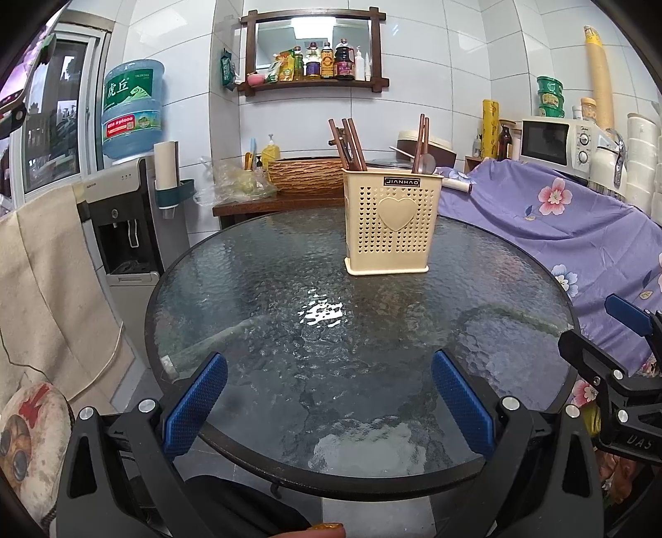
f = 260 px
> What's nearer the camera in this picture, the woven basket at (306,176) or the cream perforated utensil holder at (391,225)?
The cream perforated utensil holder is closer.
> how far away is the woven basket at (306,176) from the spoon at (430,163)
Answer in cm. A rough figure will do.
Somewhere around 62 cm.
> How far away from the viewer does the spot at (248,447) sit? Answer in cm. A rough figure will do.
Maybe 15 cm.
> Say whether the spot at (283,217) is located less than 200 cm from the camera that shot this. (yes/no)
Yes.
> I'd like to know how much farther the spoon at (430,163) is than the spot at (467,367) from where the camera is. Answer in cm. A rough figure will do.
14 cm.
